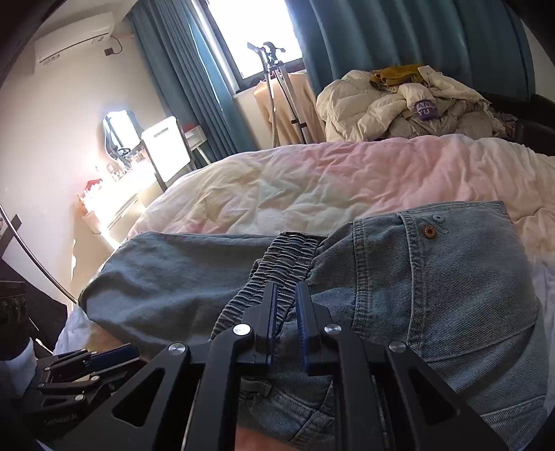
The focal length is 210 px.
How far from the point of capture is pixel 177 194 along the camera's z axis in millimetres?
541

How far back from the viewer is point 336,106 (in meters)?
0.819

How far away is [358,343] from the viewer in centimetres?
6.8

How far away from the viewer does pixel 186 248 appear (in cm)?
33.5

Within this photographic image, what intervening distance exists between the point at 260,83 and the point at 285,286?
145.9cm

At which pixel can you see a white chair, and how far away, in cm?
(162,153), 105.7 cm

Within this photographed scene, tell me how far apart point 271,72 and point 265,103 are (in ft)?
0.854

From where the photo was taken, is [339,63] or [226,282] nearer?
[226,282]

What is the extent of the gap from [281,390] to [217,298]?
0.451 ft

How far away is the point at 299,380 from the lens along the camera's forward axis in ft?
0.419

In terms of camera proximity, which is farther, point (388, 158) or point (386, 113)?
point (386, 113)

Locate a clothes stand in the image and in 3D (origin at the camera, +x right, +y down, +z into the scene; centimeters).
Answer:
(285, 82), at (2.0, -83.0, 95.7)

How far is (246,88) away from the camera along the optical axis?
1413 millimetres

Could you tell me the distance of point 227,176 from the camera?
1.590ft

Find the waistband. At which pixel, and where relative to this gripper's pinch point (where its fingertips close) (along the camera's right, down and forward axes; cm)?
(277, 263), offset (-0.5, -0.8, 7.0)

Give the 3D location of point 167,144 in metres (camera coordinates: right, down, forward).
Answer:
(-0.698, -0.545, 1.081)

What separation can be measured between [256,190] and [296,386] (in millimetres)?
365

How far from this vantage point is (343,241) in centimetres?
19.6

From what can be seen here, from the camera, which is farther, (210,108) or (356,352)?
(210,108)

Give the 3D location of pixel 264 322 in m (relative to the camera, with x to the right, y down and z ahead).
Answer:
(-0.008, 0.039, 0.087)
